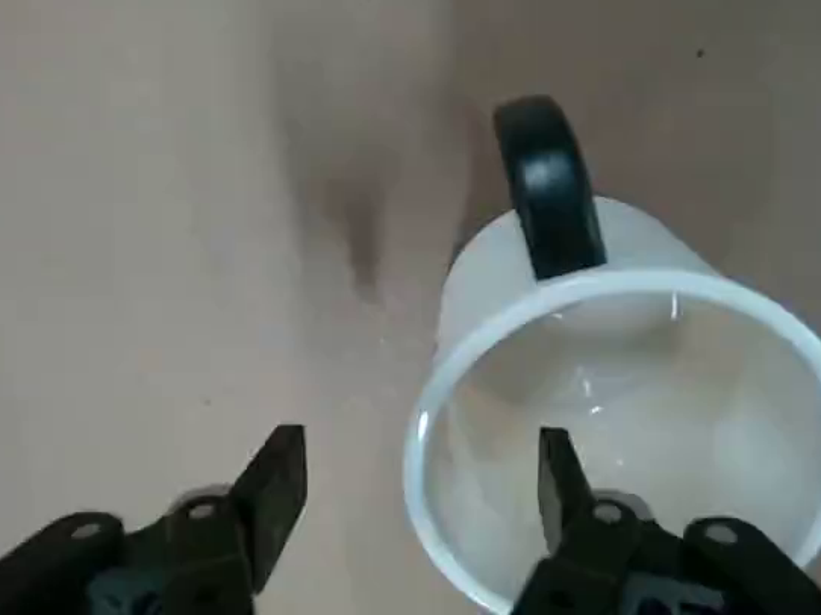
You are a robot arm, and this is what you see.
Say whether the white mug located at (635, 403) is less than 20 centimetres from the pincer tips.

yes

